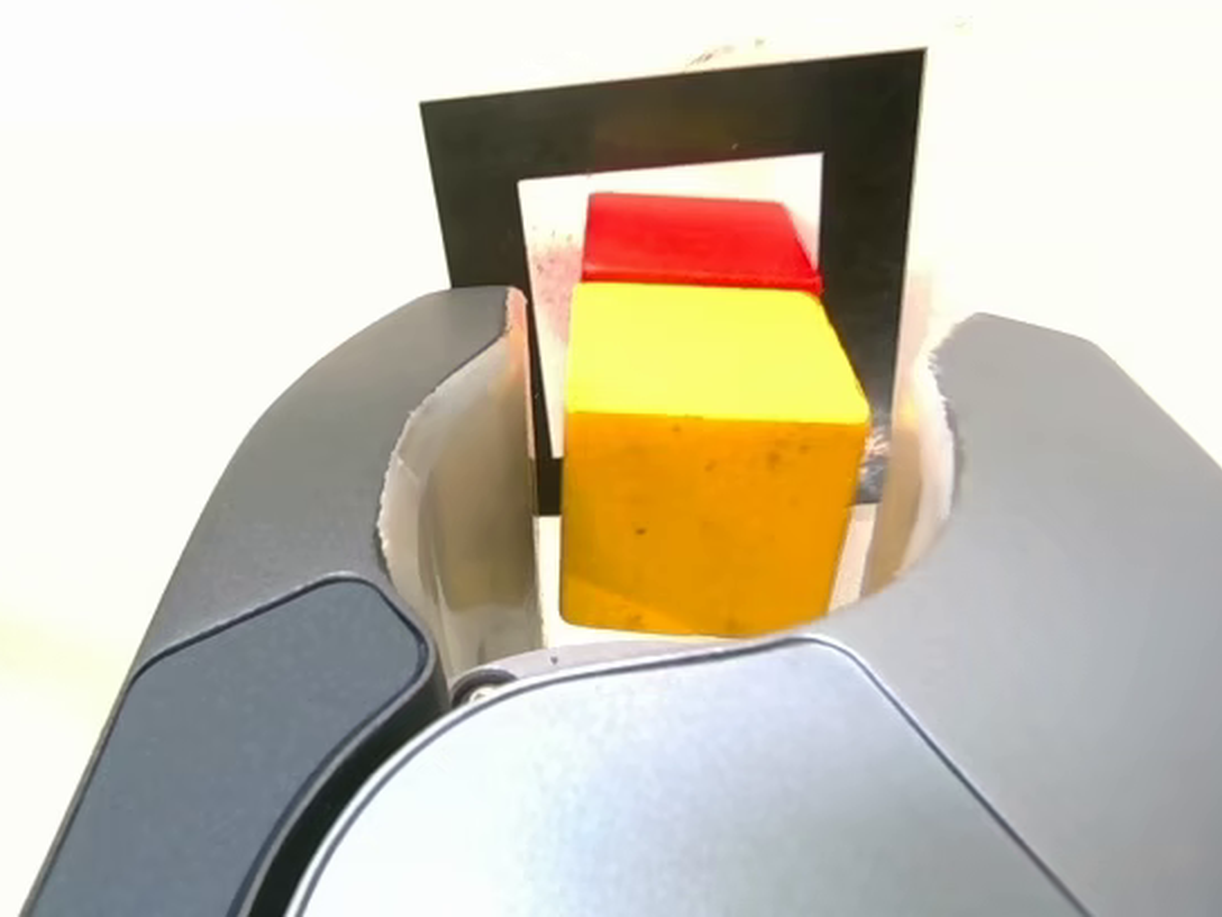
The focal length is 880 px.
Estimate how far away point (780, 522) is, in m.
0.115
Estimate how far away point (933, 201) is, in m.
0.177
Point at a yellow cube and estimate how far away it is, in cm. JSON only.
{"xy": [715, 405], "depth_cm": 11.3}
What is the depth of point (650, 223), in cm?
16.8
